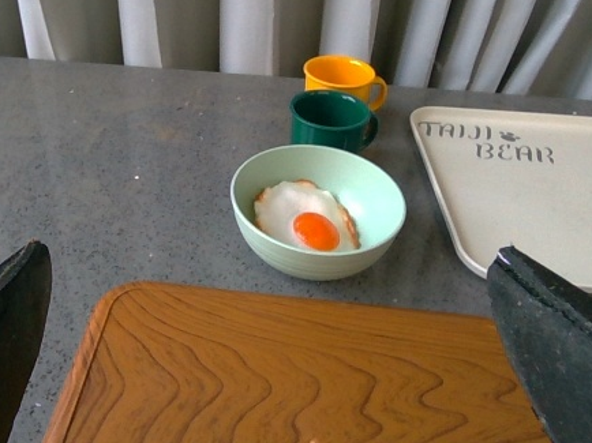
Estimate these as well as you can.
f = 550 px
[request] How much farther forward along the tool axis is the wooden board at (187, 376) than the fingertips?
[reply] 136 millimeters more.
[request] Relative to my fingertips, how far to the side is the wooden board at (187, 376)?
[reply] Best guess: 26 millimeters left.
